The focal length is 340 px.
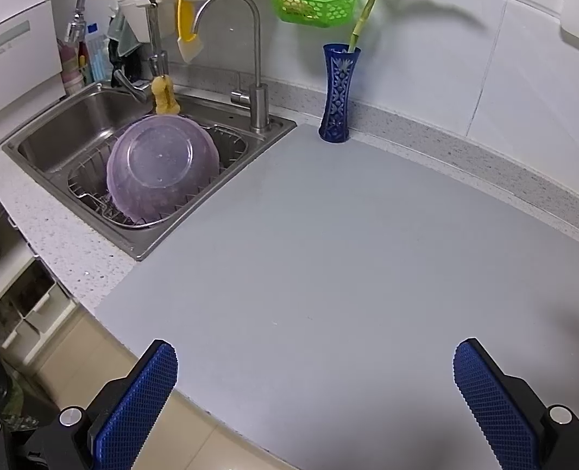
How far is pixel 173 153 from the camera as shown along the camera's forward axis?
19.70 inches

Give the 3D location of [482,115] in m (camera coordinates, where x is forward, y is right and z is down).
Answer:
(0.467, 0.319, -0.206)

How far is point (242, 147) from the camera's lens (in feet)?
1.945

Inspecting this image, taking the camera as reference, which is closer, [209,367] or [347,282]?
[209,367]

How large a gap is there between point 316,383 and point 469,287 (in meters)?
0.230

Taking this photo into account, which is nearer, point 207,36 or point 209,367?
point 209,367

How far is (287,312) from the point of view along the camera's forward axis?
35.9 centimetres

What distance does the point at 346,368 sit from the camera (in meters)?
0.315

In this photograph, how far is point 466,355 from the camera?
9.4 cm

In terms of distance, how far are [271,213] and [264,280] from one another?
113mm

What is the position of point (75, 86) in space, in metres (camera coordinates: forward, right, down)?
(0.857, -0.716, -0.497)

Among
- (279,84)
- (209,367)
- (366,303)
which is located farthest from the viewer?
(279,84)

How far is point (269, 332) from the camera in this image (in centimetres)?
34.3

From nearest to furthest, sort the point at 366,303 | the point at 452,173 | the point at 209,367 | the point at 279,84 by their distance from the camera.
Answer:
the point at 209,367, the point at 366,303, the point at 452,173, the point at 279,84

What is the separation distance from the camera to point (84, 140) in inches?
35.04

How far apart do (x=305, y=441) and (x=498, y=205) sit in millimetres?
473

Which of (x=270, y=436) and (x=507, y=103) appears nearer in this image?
(x=270, y=436)

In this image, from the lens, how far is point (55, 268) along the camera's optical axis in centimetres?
39.6

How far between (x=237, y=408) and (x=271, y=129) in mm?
497

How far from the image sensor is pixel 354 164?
1.792ft

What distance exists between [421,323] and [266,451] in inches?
8.53

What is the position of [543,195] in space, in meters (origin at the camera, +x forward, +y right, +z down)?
(0.466, 0.450, -0.078)

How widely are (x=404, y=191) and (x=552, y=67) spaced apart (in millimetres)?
327
